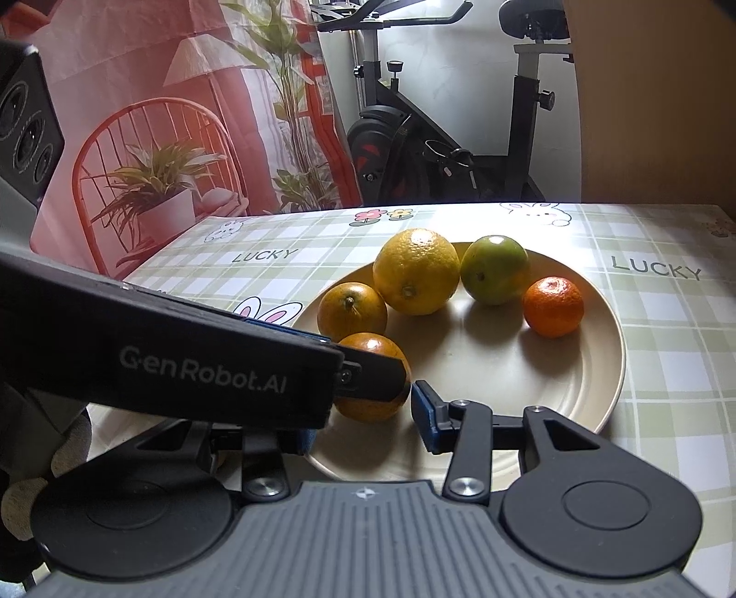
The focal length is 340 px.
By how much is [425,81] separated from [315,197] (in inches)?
26.96

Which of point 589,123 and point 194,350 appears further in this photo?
point 589,123

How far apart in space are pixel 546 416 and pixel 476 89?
130.4cm

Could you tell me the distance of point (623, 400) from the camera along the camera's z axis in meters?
0.137

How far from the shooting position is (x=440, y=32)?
37.82 inches

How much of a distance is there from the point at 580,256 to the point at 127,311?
11.75 inches

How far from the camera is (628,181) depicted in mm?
364

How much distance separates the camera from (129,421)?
211 mm

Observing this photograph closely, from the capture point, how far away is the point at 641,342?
16.0cm

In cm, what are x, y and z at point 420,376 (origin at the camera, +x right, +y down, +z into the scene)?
(3.1, 4.1, 18.8)

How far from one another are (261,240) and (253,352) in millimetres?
403

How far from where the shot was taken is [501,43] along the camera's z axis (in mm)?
839

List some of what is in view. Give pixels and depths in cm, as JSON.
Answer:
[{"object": "plate", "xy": [589, 377], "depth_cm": 14.4}]

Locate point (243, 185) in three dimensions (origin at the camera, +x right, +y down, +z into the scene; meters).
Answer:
(-0.310, -0.299, 0.798)

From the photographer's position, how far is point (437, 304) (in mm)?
205

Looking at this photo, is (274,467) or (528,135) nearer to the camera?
(274,467)

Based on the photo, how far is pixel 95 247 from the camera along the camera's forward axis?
56.4 cm

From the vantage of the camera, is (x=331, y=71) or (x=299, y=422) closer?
(x=299, y=422)
